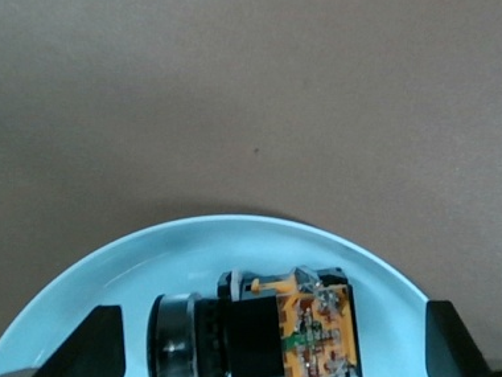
Viewed through the wrist-mounted camera, the pale blue saucer at (198, 248) is displaced vertically from the gripper's boresight by 1.5 centimeters up.
In the left-right direction, the pale blue saucer at (198, 248) is displaced from the claw by 2.9 centimeters to the left.
Along the gripper's pointing direction, the pale blue saucer at (198, 248) lies ahead of the fingertips by 2.1 centimeters.
For the arm to point straight at the orange switch at (278, 332), its up/down shift in the gripper's own frame is 0.6 centimeters down.
The z-distance from the camera to the orange switch at (278, 332) is 16.4 centimeters.
